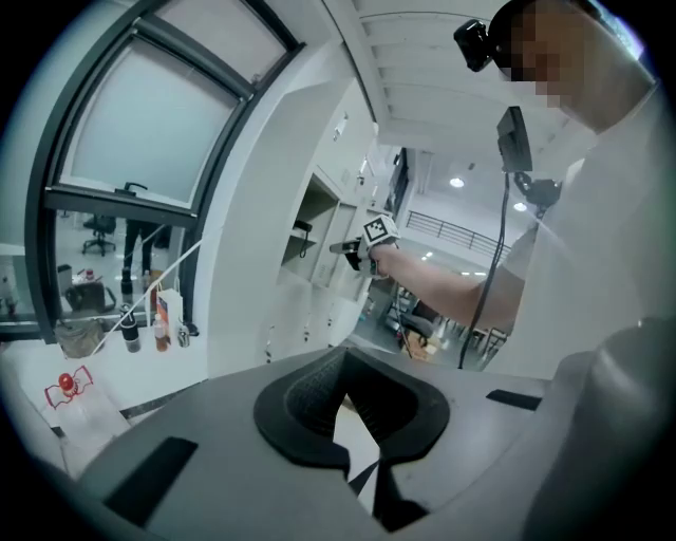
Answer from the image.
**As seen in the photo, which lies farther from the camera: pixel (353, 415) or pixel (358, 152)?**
pixel (353, 415)

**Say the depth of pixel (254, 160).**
~58 cm

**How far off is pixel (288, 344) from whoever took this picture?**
~76 cm

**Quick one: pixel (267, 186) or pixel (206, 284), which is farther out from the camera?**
pixel (206, 284)

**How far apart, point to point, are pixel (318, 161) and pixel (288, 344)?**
~84 cm

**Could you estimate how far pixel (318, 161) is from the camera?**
~48 cm

